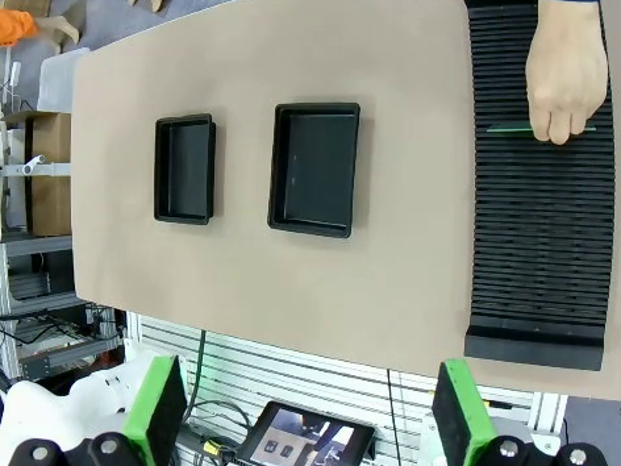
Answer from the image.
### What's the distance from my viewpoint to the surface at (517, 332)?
approximately 54.8 cm

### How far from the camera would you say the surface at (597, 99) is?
approximately 41.5 cm

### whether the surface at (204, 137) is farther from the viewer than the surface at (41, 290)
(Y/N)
N

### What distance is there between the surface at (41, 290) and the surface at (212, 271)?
approximately 211.5 cm

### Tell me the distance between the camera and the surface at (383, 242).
approximately 66.0 cm

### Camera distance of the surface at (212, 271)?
approximately 82.7 cm

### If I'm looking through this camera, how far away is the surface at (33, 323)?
approximately 221.6 cm

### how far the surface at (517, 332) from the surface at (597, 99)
approximately 29.9 cm

